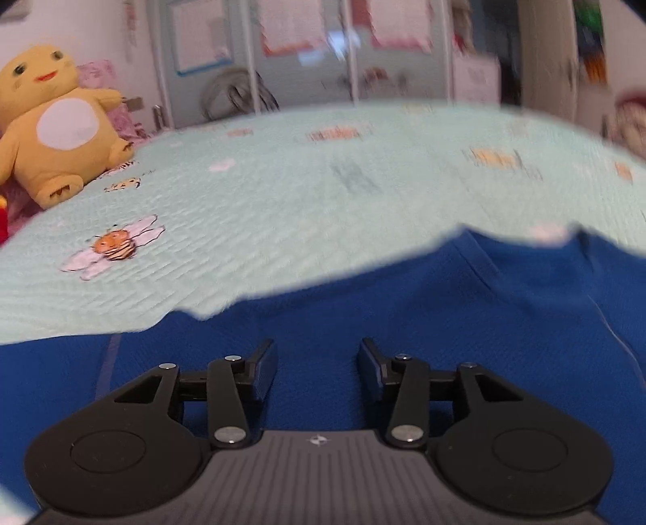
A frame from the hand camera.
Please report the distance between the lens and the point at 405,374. 3.7 in
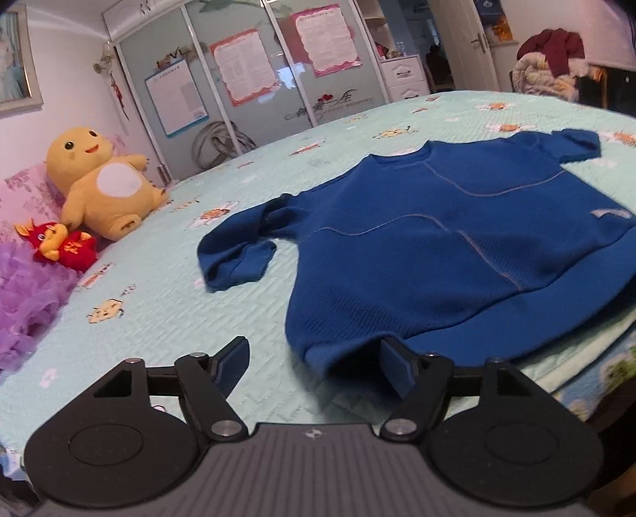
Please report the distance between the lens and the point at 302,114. 88.3 in
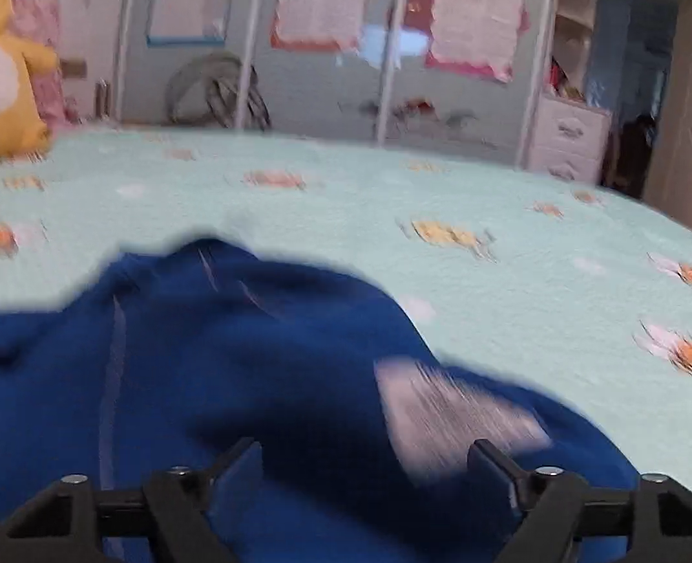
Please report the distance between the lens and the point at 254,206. 26.3 in
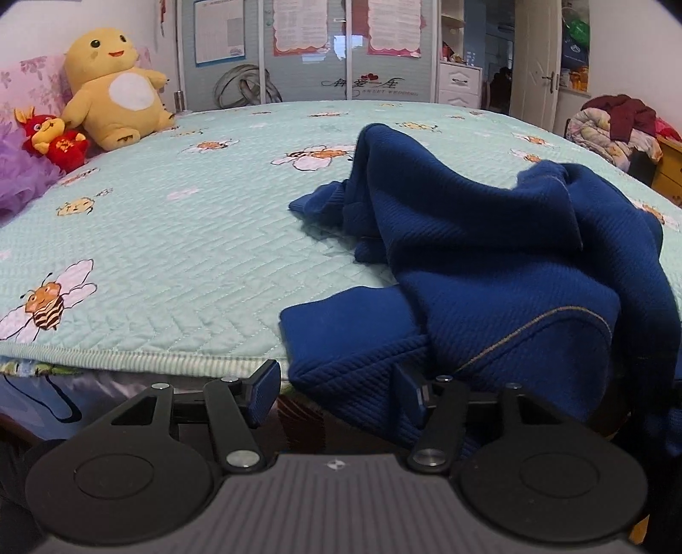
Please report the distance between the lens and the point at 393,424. 5.5 in
